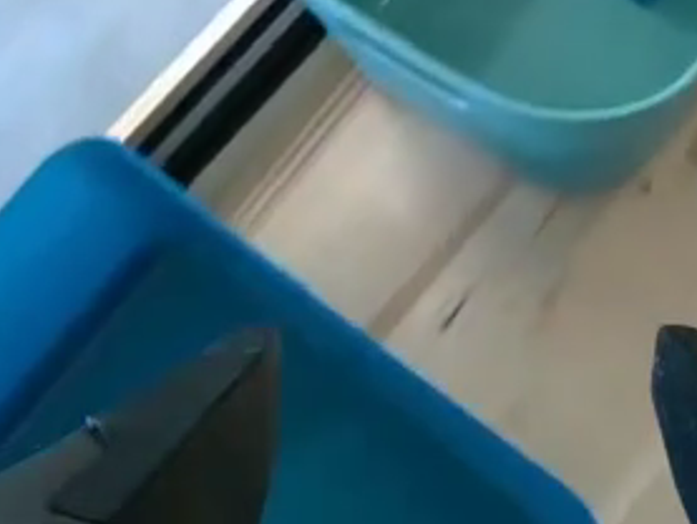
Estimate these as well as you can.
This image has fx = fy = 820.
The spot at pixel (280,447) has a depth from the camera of 10.2 in.
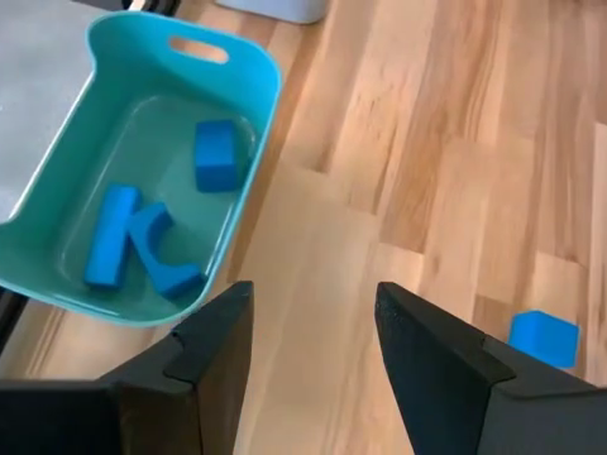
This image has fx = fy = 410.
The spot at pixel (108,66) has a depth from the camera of 11.7 in.
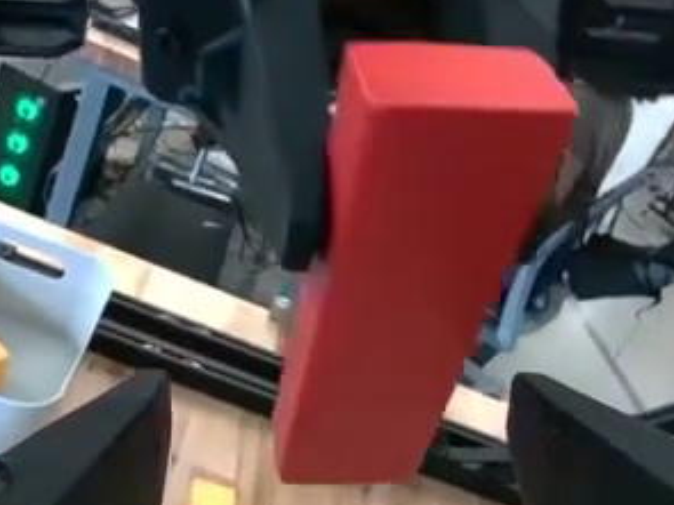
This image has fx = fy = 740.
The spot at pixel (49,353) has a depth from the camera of 21.7 in.
